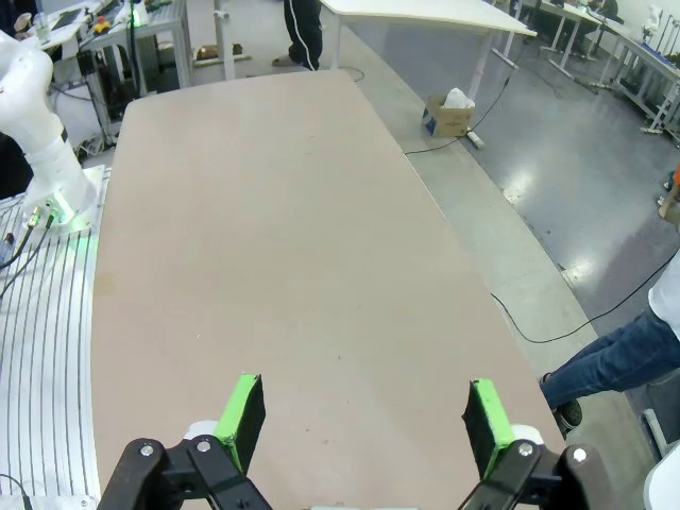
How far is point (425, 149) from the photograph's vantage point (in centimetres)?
229.7

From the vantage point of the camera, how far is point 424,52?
328.6 cm

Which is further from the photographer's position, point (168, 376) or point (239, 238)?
point (239, 238)

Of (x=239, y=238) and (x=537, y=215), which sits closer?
(x=239, y=238)

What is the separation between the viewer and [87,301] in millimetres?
657

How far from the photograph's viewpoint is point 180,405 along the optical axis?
0.43 metres

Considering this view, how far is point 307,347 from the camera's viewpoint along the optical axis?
494mm

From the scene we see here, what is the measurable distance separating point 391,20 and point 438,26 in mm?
297

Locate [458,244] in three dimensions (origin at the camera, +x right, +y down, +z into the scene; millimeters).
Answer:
(200, -38, 624)

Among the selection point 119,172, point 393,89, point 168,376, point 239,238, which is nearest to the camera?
point 168,376

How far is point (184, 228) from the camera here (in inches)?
23.68

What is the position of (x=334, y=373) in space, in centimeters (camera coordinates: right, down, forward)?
(-0.8, 13.6, 47.5)

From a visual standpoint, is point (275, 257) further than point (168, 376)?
Yes

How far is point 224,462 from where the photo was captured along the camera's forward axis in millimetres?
81

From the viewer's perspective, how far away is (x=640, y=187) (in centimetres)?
238.2

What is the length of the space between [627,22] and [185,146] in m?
5.61

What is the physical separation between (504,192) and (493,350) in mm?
1856

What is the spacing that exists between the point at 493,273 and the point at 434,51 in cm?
274.5

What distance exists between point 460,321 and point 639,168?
3345 millimetres

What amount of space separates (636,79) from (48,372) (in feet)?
19.49

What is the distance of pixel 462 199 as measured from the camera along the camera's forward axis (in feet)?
6.68

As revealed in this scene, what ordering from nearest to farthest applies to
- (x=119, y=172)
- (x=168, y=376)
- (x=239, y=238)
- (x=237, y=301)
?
(x=168, y=376) < (x=237, y=301) < (x=239, y=238) < (x=119, y=172)

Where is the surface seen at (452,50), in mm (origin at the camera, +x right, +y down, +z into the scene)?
(1176, -2287, 3440)
